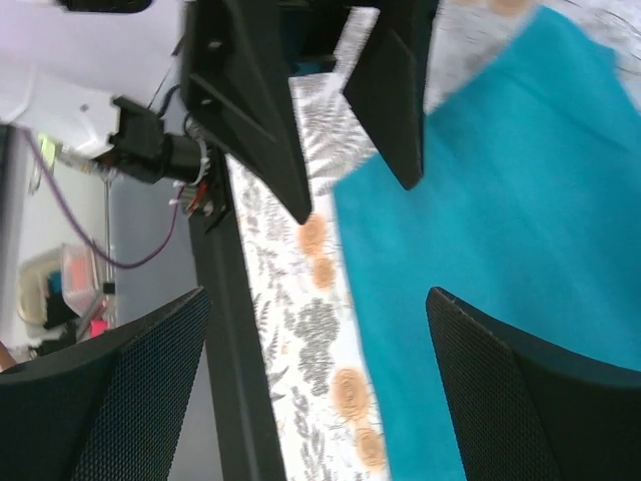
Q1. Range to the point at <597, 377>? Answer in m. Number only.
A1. 0.067

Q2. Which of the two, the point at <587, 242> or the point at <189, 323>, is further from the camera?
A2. point at <587, 242>

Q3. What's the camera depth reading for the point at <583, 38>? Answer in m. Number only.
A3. 0.195

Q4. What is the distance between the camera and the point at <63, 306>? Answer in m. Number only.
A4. 2.031

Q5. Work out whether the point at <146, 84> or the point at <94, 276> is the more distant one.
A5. point at <94, 276>

